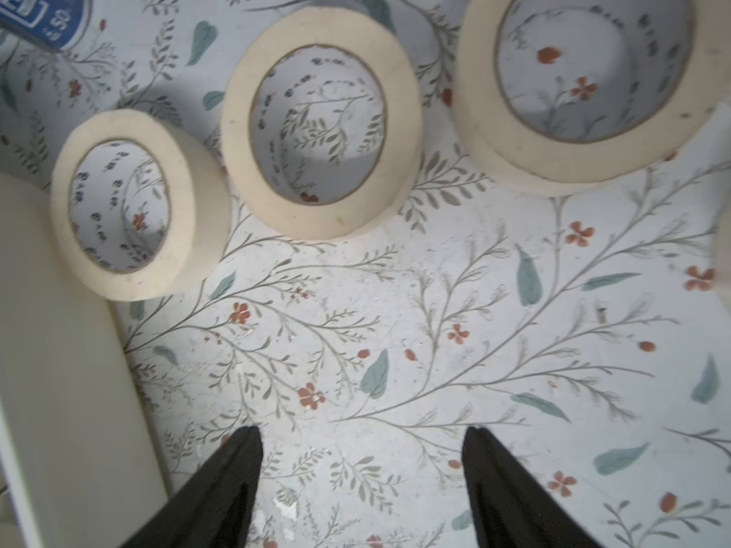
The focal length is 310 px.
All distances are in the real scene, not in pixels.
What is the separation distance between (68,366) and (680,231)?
0.365 metres

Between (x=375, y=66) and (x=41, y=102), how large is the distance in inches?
11.54

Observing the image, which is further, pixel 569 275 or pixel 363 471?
pixel 363 471

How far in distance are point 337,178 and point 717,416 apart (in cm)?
25.4

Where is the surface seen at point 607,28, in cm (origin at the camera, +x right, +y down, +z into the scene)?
(13.5, -12.7, 16.8)

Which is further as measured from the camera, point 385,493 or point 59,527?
point 385,493

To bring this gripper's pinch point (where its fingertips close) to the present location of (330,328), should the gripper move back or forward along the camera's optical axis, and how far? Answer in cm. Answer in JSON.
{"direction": "forward", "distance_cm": 11.8}

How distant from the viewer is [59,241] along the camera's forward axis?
211mm

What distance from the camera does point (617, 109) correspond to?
0.559ft

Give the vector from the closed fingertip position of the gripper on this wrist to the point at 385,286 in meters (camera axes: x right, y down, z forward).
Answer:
(0.013, -0.042, 0.109)

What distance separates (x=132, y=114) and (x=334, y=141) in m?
0.129

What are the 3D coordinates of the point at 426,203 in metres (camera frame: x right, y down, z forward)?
(0.039, -0.042, 0.196)

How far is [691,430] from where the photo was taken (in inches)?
6.85

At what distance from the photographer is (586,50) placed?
0.171 m

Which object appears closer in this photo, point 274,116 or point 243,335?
point 274,116

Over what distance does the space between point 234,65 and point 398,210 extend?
153mm

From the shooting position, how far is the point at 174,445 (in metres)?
0.247

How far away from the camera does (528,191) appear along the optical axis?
0.567 ft

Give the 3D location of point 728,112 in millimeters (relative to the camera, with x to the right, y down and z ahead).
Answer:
(191, -79, 160)

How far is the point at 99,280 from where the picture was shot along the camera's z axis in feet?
0.681

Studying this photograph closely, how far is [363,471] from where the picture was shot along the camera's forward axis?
21.7cm

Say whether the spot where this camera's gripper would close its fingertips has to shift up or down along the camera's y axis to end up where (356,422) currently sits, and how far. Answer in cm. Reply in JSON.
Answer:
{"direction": "down", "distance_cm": 4.7}

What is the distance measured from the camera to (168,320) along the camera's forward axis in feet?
0.793

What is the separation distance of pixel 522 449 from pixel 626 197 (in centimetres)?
15.2

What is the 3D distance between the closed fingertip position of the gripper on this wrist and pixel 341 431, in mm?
135
